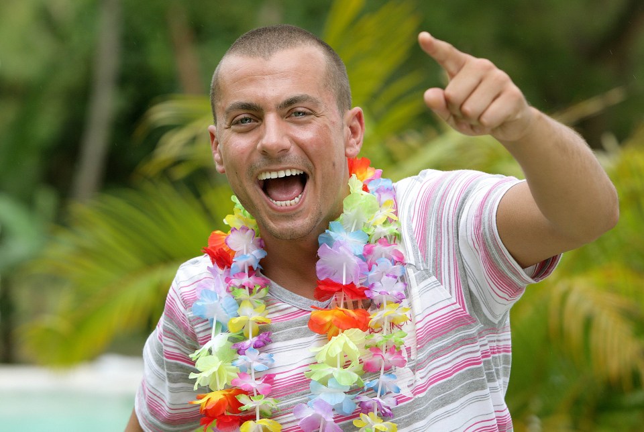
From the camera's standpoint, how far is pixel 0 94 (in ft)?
52.7

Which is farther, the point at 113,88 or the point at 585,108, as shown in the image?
the point at 113,88

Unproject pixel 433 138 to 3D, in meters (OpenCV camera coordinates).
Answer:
(0.65, -0.45, 4.84)

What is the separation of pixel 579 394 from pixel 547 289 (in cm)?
87

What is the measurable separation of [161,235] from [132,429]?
1.78 metres

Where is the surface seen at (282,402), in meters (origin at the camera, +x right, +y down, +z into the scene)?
(-0.10, 0.47, 2.08)

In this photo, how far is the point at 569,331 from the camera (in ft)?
12.5

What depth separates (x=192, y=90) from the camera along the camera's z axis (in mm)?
12078

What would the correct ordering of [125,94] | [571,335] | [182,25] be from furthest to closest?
[125,94] > [182,25] > [571,335]

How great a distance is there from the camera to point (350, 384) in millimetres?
1982

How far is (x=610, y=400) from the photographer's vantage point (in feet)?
14.7

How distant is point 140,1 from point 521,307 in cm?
1209

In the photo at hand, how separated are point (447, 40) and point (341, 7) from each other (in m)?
7.81

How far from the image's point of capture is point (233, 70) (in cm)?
221

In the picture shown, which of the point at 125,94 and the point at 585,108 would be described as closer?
the point at 585,108

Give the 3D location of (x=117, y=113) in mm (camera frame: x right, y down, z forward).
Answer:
(-4010, -2002, 16203)

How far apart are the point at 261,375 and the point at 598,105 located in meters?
3.50

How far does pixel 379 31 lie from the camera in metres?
4.12

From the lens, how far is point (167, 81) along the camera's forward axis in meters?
15.8

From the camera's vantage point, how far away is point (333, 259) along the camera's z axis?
2.14m

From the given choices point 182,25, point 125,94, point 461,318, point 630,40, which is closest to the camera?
point 461,318

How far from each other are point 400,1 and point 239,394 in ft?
32.0

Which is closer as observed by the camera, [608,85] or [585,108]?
[585,108]
